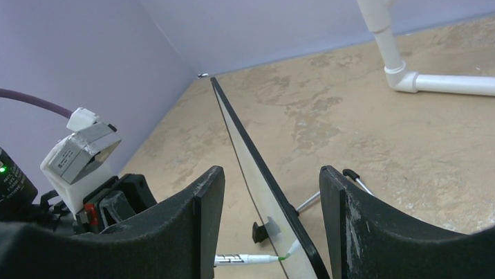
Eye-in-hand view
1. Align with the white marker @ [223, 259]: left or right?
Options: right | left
left
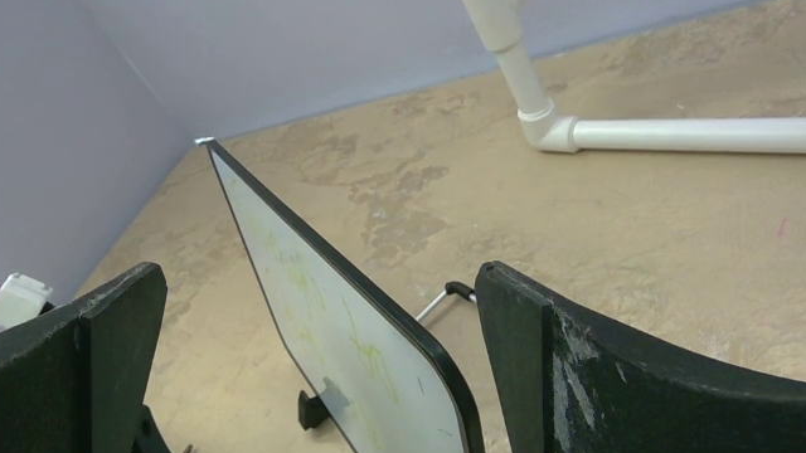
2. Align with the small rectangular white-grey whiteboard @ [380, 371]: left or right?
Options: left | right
right
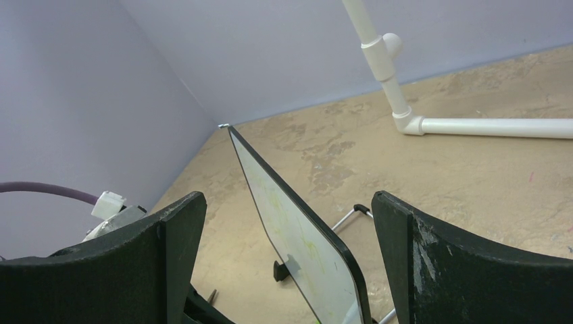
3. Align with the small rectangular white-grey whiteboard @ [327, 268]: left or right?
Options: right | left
right
